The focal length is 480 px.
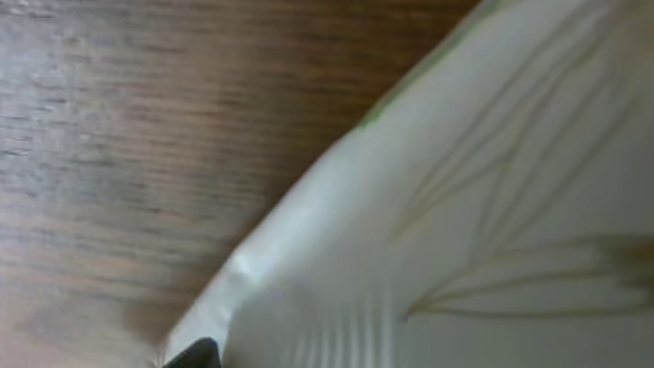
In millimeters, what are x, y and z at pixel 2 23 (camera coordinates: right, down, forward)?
(-48, -24, 73)

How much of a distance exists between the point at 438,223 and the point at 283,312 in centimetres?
3.8

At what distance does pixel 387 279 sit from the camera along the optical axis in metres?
0.09

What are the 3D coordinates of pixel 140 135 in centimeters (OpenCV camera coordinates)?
(-3.2, -0.8, 8.4)

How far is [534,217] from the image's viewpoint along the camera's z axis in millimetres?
72

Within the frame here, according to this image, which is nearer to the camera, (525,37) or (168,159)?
(525,37)

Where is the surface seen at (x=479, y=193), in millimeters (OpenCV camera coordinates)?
(23, 1, 72)

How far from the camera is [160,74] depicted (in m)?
0.07

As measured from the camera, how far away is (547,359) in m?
0.09

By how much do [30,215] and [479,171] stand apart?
0.09 m

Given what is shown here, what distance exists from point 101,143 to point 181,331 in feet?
0.20

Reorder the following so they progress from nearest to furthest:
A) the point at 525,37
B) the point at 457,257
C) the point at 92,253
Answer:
the point at 525,37 < the point at 457,257 < the point at 92,253

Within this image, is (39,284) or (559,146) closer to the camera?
(559,146)

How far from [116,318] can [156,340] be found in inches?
0.50

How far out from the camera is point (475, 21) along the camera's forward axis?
0.06m

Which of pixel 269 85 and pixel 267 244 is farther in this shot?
pixel 267 244

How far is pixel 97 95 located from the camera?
0.262 feet

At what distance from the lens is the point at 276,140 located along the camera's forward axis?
79 mm

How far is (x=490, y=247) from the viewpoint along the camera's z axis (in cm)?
7.7

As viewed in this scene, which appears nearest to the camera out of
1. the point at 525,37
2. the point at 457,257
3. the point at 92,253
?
the point at 525,37

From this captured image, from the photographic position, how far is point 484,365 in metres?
0.09

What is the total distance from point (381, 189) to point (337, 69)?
0.02m

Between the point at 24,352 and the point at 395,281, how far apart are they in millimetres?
137
